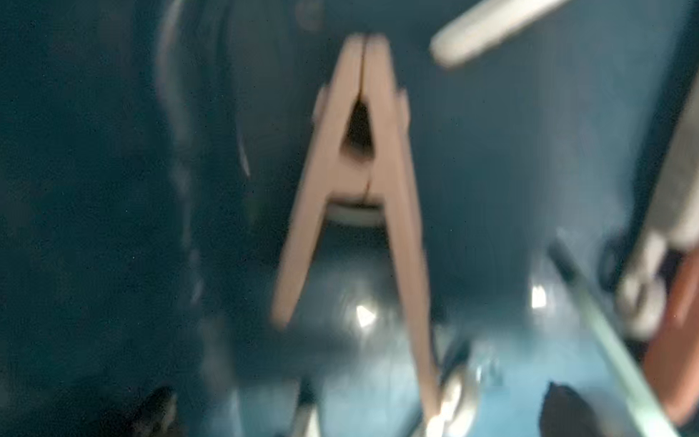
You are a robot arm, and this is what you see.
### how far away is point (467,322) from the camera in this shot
116 millimetres

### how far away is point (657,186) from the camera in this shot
101 millimetres

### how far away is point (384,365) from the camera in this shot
121 millimetres

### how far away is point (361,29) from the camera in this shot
94 millimetres

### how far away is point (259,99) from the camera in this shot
101 millimetres

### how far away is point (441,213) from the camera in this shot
107 millimetres

